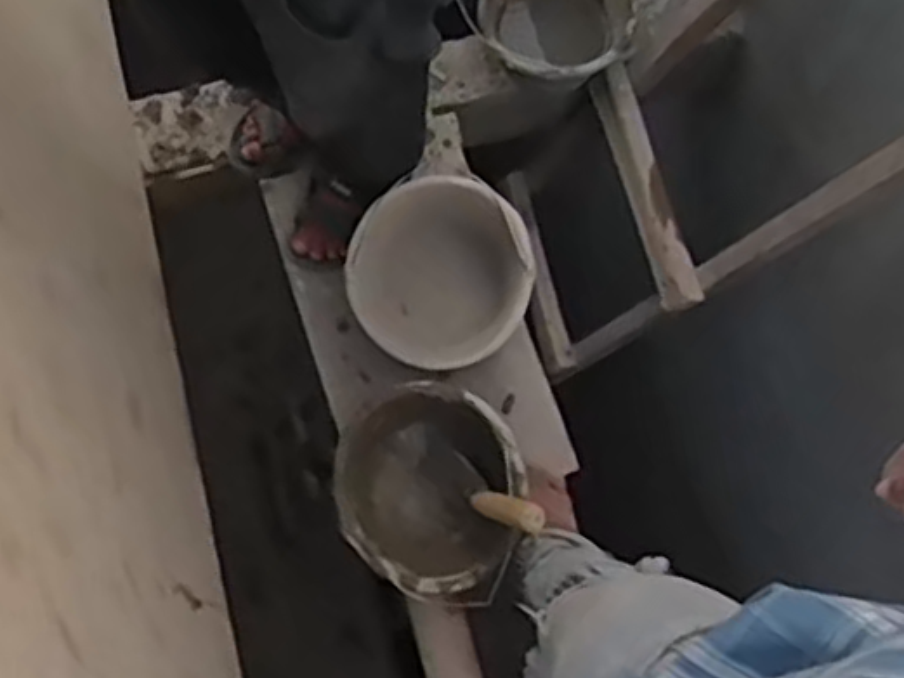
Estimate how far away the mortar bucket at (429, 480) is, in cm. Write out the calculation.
Edges: (428, 382), (428, 599)
Real size ~ 28.4 cm
Size in pixels = 599 - 382 = 217 px
Focal length ~ 1000 px
Depth = focal length * real size / size in pixels = 1000 * 28.4 / 217 = 130.9 cm
